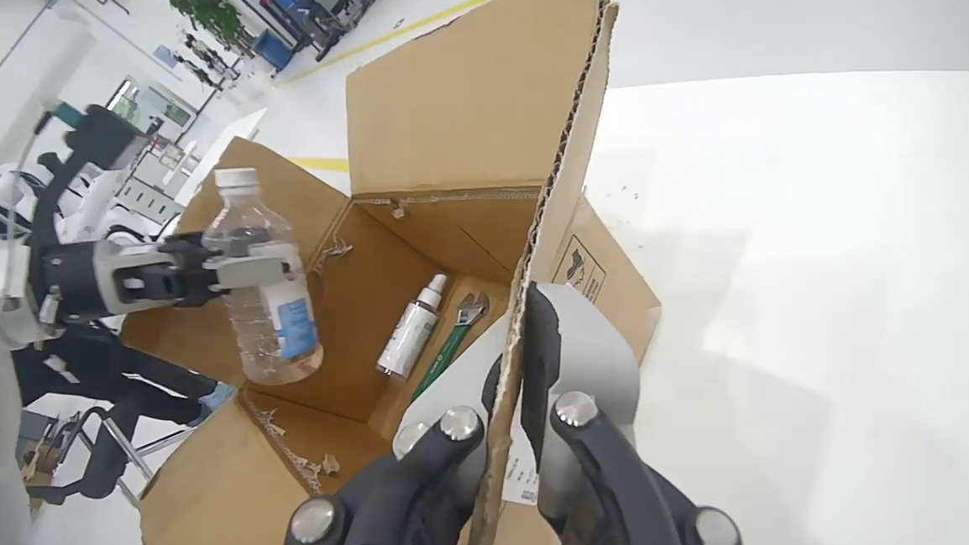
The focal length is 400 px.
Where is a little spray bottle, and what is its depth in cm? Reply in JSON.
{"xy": [414, 336], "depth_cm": 42.4}
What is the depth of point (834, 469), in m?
0.24
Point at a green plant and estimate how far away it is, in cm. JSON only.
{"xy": [201, 16], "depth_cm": 484.2}
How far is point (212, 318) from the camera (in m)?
0.34
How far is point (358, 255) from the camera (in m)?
0.40
